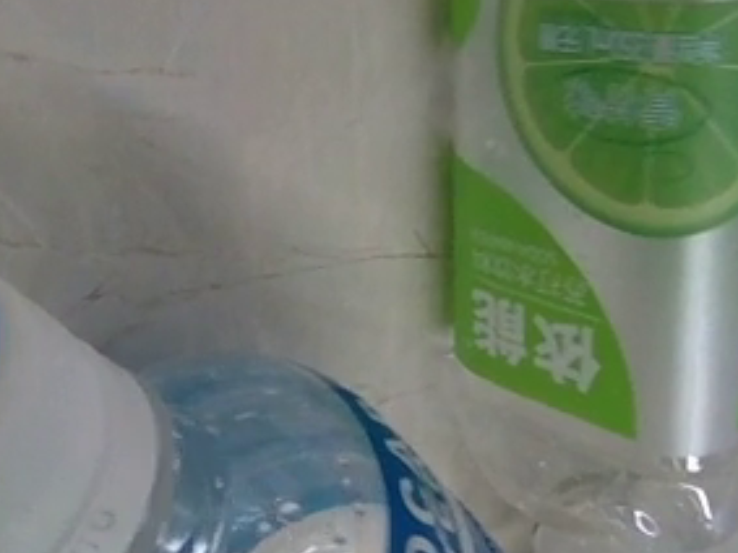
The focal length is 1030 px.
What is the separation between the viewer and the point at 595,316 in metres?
0.17

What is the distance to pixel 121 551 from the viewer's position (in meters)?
0.09

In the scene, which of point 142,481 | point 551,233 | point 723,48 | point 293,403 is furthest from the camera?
point 551,233

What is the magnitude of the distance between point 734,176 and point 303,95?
0.213 feet

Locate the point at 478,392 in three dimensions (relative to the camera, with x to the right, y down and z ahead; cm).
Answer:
(2.0, 2.1, 19.6)

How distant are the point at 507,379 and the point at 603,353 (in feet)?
0.07

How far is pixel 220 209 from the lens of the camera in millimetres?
154

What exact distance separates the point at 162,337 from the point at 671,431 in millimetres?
83

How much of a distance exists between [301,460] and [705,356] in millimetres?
81

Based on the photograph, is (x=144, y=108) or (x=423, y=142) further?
(x=423, y=142)

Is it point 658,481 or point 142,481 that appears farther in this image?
point 658,481

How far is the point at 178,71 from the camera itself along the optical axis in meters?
0.14

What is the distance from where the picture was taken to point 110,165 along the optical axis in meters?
0.14

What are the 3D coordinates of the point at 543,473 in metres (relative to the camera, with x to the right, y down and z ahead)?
(0.031, 0.035, 0.192)

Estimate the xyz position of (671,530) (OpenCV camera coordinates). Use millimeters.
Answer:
(51, 43, 184)

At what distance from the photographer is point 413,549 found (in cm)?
11.0

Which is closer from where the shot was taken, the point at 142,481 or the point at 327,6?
the point at 142,481

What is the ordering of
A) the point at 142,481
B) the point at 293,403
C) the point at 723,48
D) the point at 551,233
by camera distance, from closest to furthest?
the point at 142,481 < the point at 293,403 < the point at 723,48 < the point at 551,233

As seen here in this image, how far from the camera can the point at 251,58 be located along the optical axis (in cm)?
15.1

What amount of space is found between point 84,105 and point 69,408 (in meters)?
0.06

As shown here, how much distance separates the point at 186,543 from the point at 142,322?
0.06 metres

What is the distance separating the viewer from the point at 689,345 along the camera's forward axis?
166mm

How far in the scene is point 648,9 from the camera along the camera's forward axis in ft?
0.48
